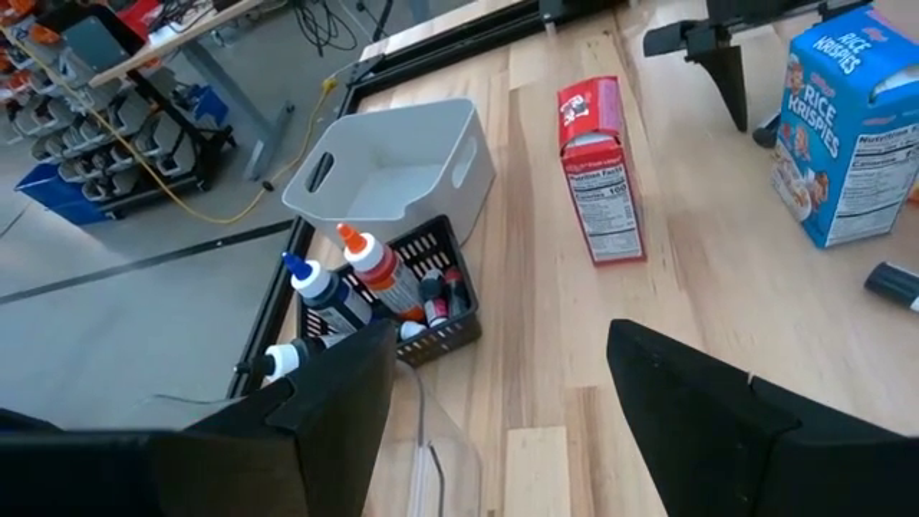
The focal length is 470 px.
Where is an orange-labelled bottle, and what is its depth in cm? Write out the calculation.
Position in the image: (381, 270)
Edges: (367, 286), (397, 256)
Size in pixels = √((397 - 367)² + (286 - 256)²) = 42 px
Actual size ≈ 3.4 cm
Depth = focal length · actual size / size in pixels = 470 · 3.4 / 42 = 38.0 cm
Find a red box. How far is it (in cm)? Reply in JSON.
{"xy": [592, 127], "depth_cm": 28.2}
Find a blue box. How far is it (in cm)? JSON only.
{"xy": [847, 148], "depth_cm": 25.3}
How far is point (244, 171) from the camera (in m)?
2.75
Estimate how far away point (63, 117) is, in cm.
242.4
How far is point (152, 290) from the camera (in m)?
2.36
